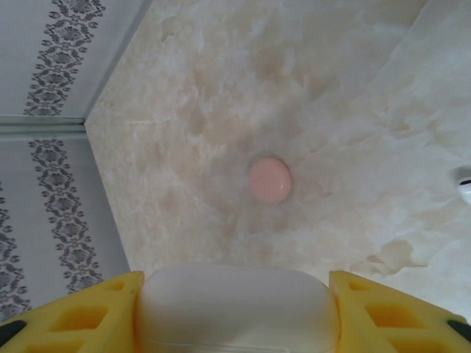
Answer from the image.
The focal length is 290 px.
**Question:** Planning a pinch grasp: is the closed pink case located at (270, 179) narrower than the 0.02 metres finger gap? True or false?
**Answer:** false

**Question:** Determine the distance from the white charging case located at (235, 309) to the closed pink case located at (270, 179).
**Answer:** 0.232 metres

